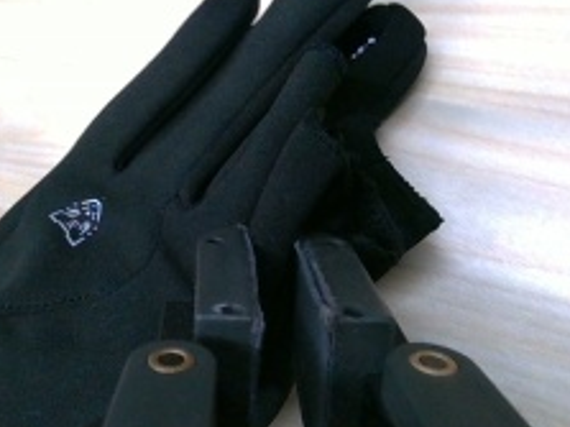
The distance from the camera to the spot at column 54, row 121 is 197 millimetres.
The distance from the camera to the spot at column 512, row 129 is 143 millimetres.
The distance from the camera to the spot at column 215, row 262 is 88 millimetres.
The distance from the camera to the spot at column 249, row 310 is 75 millimetres.
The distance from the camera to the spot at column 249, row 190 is 114 millimetres.
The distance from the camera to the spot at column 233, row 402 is 75 millimetres.
